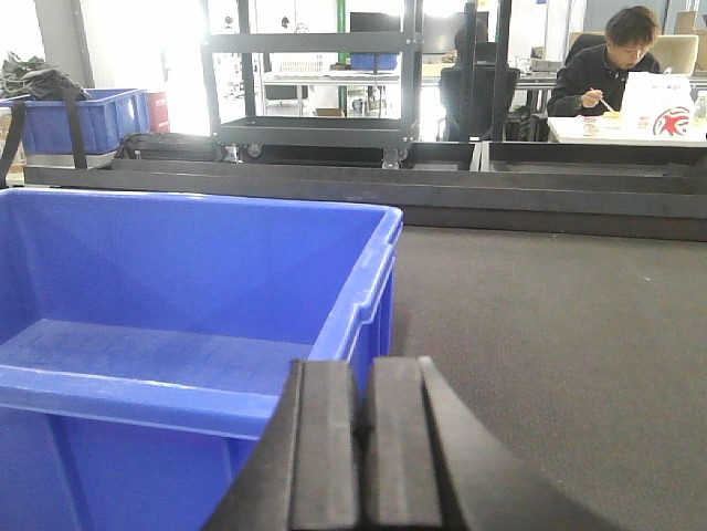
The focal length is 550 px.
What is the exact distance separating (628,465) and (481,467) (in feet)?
1.46

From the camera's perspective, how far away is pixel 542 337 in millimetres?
632

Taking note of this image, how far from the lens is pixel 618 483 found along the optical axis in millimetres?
426

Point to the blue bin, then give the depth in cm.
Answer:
[188,321], 64.2 cm

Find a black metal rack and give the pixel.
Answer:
[310,82]

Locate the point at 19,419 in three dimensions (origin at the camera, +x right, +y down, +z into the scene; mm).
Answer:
(-176, 92, 290)

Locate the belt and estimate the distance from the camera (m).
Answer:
(552, 332), 0.644 m

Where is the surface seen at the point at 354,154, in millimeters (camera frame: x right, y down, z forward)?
(5, -297, 1754)

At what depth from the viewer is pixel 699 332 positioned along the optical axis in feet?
2.09

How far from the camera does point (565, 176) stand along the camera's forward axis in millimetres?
1079

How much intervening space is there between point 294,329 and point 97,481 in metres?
0.33

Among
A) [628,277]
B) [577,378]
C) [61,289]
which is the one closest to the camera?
[577,378]

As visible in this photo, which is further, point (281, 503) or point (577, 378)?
point (577, 378)

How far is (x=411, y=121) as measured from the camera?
1.78m

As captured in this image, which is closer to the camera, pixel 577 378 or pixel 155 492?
pixel 155 492

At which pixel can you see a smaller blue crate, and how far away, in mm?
(84, 118), 1534 mm

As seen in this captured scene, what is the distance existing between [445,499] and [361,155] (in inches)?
67.32

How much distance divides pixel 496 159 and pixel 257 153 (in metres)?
0.78

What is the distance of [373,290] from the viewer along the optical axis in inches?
14.75

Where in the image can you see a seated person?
(602,66)

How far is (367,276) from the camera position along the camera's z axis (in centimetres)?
39.8

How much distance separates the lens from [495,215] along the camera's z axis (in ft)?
3.16
